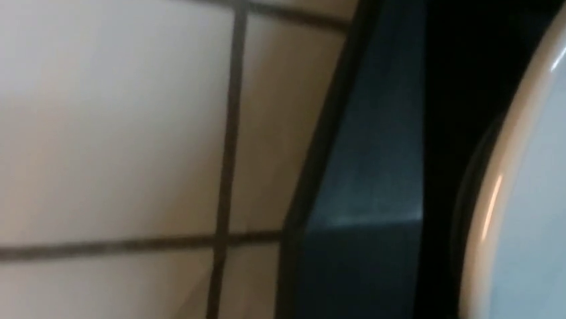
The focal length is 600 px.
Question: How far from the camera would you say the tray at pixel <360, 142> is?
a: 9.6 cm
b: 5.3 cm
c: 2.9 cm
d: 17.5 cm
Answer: a: 9.6 cm

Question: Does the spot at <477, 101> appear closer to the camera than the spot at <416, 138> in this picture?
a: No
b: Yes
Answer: a: No

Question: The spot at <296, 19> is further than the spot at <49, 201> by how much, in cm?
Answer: 2.1 cm

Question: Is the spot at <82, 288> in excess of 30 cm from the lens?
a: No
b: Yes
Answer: a: No

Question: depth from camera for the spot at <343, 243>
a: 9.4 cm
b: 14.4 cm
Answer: a: 9.4 cm

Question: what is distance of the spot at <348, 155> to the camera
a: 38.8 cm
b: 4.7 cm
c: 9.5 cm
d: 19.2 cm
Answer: c: 9.5 cm

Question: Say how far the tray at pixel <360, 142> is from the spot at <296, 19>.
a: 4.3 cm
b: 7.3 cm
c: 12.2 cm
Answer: a: 4.3 cm

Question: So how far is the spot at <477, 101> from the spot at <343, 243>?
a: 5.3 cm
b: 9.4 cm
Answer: a: 5.3 cm

